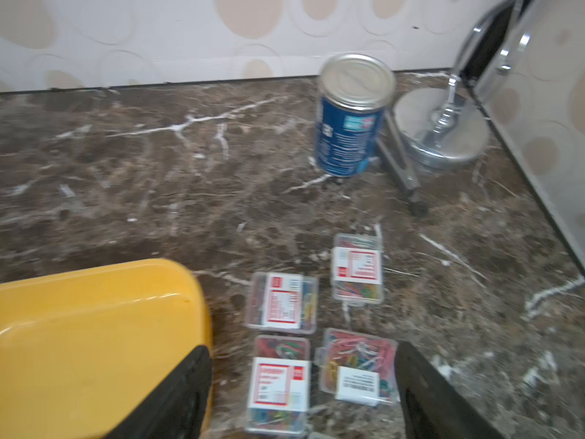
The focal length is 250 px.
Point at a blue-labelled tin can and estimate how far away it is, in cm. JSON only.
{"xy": [356, 79], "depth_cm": 27.0}
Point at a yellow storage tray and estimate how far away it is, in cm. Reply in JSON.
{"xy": [68, 343], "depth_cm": 24.0}
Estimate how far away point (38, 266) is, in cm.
27.8
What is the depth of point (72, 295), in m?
0.24
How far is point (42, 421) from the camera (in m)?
0.21
